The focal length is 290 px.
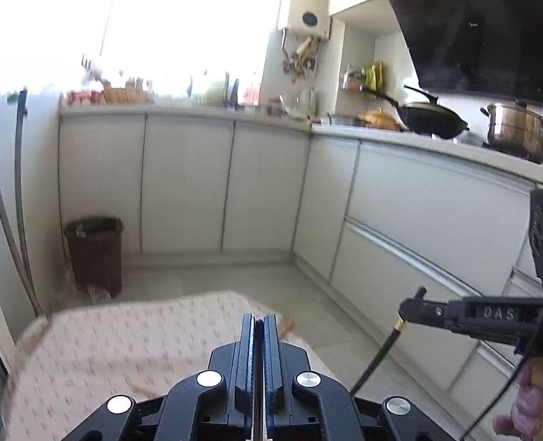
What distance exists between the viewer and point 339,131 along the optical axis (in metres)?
1.208

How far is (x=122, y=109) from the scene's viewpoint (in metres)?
1.051

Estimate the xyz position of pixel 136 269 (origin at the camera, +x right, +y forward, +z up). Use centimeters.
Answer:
(-67.3, 131.2, -23.4)

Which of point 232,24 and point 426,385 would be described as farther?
point 232,24

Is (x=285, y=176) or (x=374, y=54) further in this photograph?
(x=374, y=54)

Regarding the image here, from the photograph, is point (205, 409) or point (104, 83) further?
point (104, 83)

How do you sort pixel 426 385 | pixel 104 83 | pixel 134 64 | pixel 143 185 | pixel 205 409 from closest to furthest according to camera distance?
1. pixel 205 409
2. pixel 426 385
3. pixel 143 185
4. pixel 104 83
5. pixel 134 64

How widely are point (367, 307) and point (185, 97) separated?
62.07 inches

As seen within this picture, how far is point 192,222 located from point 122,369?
971 mm

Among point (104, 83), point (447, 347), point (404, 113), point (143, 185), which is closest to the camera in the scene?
point (447, 347)

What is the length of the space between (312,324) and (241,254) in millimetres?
577

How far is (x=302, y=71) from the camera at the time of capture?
6.070 ft

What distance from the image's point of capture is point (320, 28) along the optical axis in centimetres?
165.8

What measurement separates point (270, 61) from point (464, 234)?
1653mm

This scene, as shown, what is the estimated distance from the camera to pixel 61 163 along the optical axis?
3.312 ft

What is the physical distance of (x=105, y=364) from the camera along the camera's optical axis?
0.423 m

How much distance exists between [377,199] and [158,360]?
0.898 metres

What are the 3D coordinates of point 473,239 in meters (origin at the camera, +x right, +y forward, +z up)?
(0.563, 0.656, -0.035)

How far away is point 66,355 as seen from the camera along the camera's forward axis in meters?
0.412

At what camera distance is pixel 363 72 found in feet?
5.305

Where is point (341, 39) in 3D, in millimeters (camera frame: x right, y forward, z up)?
(466, 1603, 1213)

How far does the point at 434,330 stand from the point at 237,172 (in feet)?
3.526

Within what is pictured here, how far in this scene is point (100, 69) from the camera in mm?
1349
